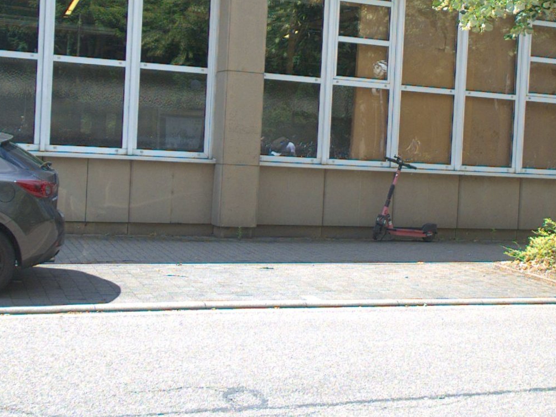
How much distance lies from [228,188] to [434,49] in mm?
4181

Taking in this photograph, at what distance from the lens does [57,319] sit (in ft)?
25.1

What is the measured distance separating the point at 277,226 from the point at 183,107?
110 inches

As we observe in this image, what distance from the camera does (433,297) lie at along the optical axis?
949 cm

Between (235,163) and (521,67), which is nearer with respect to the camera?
(235,163)

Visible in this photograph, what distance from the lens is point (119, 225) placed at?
485 inches

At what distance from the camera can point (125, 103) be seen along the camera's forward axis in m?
12.1

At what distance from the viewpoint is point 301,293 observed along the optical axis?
9.16 meters

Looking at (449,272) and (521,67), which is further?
(521,67)

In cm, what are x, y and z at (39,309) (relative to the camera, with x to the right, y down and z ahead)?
(-205, 83, 779)

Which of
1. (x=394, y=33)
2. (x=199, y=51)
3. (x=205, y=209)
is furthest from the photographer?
(x=199, y=51)

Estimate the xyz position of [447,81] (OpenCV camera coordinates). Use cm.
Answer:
(271, -195, 1422)

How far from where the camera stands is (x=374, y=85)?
13.7m

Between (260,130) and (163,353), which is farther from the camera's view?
(260,130)

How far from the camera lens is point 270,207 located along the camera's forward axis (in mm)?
13060

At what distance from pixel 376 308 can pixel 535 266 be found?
341 centimetres

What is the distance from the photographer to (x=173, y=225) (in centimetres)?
1260

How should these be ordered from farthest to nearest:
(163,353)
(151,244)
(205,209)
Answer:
(205,209)
(151,244)
(163,353)

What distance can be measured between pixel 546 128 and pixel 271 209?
17.2 ft

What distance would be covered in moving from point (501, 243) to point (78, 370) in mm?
9702

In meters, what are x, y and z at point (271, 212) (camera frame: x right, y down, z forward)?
(-0.09, 0.05, 13.08)

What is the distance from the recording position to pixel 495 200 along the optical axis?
47.4 ft

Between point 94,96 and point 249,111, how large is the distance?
6.95ft
